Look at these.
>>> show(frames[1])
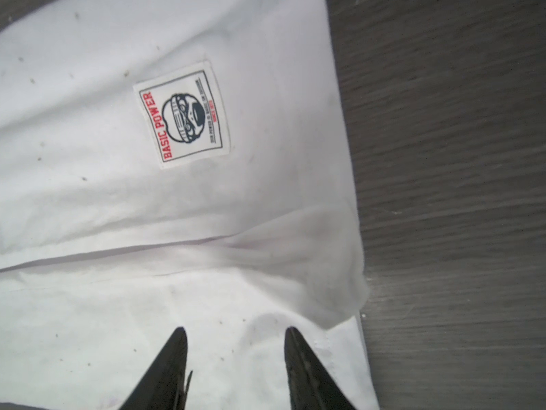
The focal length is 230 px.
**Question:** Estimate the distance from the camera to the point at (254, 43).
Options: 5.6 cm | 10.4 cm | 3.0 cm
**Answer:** 10.4 cm

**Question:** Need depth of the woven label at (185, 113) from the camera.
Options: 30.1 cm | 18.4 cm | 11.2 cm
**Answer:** 11.2 cm

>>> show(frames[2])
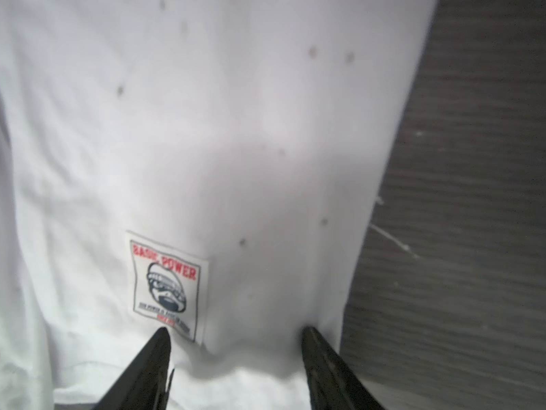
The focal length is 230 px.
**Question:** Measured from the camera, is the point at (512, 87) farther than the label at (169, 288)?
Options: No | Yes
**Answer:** No

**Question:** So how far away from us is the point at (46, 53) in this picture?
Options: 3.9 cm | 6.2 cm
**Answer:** 6.2 cm

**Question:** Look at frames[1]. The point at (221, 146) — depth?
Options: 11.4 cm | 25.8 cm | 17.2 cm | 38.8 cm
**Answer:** 11.4 cm

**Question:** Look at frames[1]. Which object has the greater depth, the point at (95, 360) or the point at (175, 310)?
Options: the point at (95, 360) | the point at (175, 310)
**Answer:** the point at (95, 360)

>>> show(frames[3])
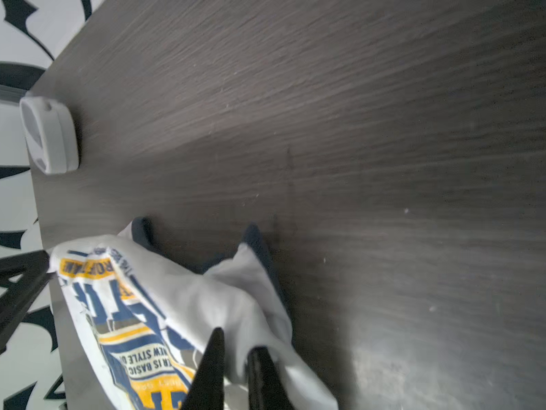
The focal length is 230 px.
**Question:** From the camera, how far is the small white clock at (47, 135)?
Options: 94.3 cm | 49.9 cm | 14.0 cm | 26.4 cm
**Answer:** 26.4 cm

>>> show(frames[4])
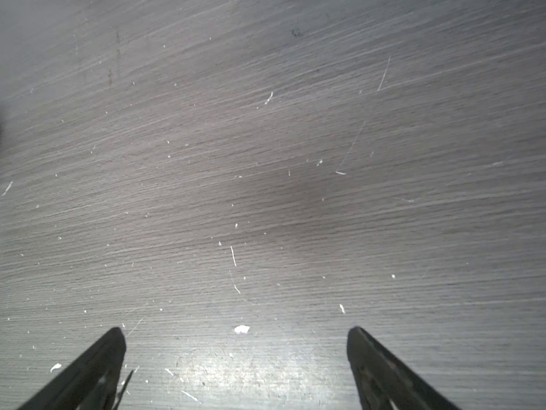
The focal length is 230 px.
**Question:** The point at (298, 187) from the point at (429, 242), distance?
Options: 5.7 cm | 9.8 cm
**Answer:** 9.8 cm

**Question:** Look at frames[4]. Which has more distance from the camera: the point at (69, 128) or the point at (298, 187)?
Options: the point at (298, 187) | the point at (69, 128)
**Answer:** the point at (69, 128)

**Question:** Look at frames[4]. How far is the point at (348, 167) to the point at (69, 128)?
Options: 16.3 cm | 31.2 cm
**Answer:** 31.2 cm

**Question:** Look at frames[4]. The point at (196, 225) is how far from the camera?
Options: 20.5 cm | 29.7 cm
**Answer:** 20.5 cm

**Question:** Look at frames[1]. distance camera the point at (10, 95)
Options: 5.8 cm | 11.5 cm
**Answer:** 11.5 cm

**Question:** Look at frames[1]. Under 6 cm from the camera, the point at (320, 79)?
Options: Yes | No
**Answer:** No

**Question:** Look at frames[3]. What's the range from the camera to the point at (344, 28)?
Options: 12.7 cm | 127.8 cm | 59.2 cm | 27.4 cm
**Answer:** 12.7 cm

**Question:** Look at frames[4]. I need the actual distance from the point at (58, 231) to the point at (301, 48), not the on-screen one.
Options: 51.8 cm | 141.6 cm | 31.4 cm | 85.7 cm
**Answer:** 31.4 cm

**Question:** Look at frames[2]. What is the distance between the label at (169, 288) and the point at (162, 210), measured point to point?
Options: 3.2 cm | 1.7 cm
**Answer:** 3.2 cm

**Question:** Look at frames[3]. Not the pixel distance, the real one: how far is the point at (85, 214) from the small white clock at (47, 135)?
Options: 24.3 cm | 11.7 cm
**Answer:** 11.7 cm

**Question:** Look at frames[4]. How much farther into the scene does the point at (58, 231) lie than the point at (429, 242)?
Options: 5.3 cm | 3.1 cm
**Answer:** 5.3 cm

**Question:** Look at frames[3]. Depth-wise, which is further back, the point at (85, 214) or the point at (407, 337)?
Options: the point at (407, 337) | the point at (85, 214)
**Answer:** the point at (85, 214)

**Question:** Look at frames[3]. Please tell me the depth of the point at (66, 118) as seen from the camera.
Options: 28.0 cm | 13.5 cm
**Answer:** 28.0 cm

